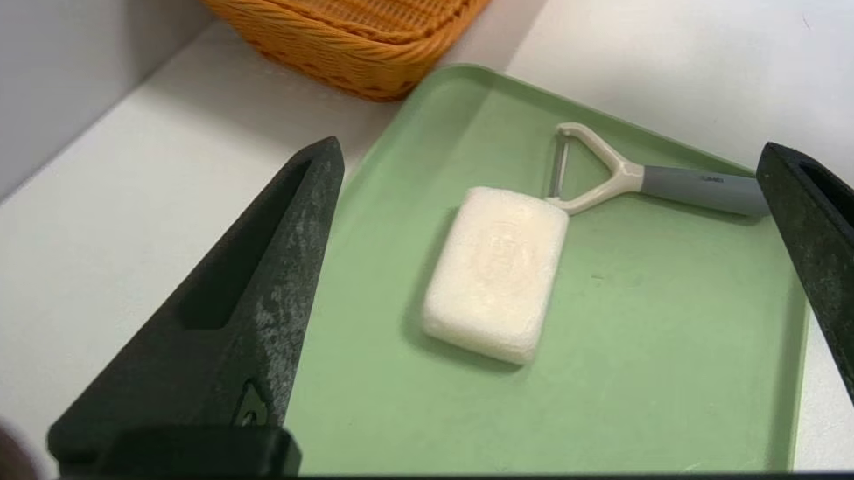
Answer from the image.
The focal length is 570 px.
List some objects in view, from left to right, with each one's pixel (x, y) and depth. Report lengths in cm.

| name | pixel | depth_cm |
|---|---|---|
| white soap bar | [490, 287] | 28.1 |
| green tray | [672, 339] | 30.2 |
| grey vegetable peeler | [731, 193] | 34.1 |

